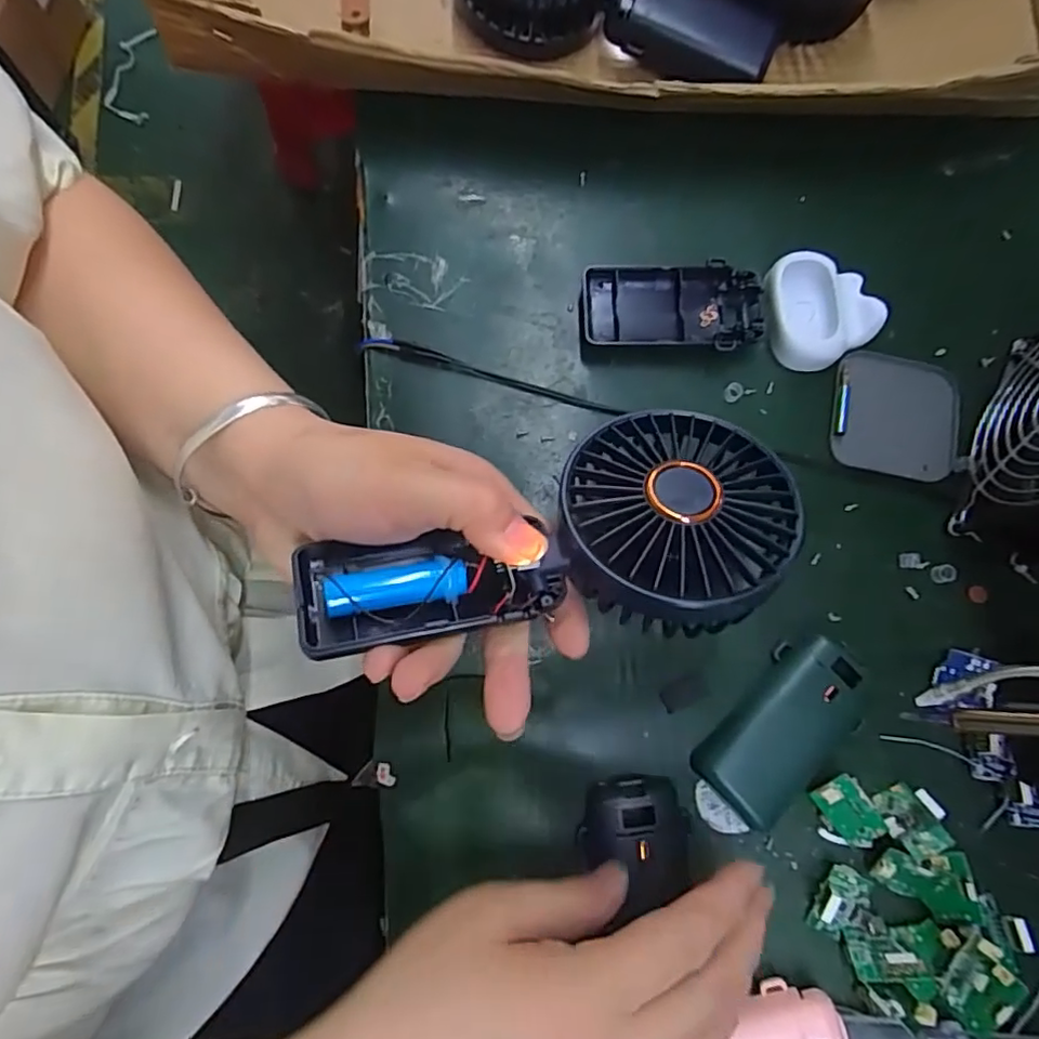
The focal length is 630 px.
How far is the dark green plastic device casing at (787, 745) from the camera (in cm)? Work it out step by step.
Endpoints: (848, 655), (723, 799)
True size ≈ 8.9 cm
Apparent size = √((848 − 723)² + (799 − 655)²) = 191 px
Depth = focal length × true size / apparent size = 630 × 8.9 / 191 = 29.4 cm
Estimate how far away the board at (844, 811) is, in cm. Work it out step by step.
Endpoints: (827, 781), (870, 847)
True size ≈ 3.6 cm
Apparent size = √((870 − 827)² + (847 − 781)²) = 79 px
Depth = focal length × true size / apparent size = 630 × 3.6 / 79 = 28.7 cm
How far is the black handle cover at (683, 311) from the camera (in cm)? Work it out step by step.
Endpoints: (580, 306), (762, 306)
True size ≈ 9.7 cm
Apparent size = 762 − 580 = 182 px
Depth = focal length × true size / apparent size = 630 × 9.7 / 182 = 33.6 cm
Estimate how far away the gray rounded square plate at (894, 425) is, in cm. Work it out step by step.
Endpoints: (894, 356), (894, 476)
True size ≈ 6.4 cm
Apparent size = 476 − 356 = 120 px
Depth = focal length × true size / apparent size = 630 × 6.4 / 120 = 33.6 cm
